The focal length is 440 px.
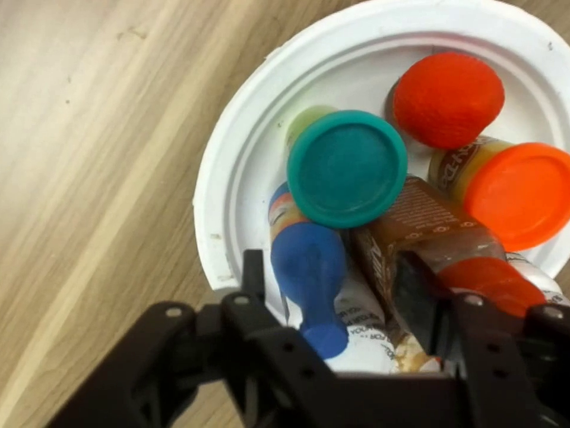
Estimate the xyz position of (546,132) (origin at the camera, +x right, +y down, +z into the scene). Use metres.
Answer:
(0.135, -0.042, 0.238)

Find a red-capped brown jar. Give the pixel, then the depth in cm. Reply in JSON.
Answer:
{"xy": [423, 216], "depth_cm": 19.5}

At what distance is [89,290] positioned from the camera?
254 mm

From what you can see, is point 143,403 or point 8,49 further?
point 8,49

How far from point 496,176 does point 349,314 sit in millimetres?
88

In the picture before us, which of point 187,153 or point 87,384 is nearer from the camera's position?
point 87,384

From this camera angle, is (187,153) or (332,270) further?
(187,153)

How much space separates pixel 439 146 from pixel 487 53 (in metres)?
0.050

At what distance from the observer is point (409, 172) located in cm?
24.8

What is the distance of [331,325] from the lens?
162 millimetres

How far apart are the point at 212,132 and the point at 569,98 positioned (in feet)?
0.575

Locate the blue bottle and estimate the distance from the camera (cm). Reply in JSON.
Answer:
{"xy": [309, 255], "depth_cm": 18.1}

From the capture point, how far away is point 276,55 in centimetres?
19.4

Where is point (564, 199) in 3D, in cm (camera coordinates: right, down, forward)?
(12.6, -0.7, 20.7)

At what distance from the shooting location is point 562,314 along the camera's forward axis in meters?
0.121

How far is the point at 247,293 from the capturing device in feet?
0.413

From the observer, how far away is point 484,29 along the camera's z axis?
0.202 metres

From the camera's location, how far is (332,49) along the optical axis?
19.7 cm

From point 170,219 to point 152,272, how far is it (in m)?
0.037
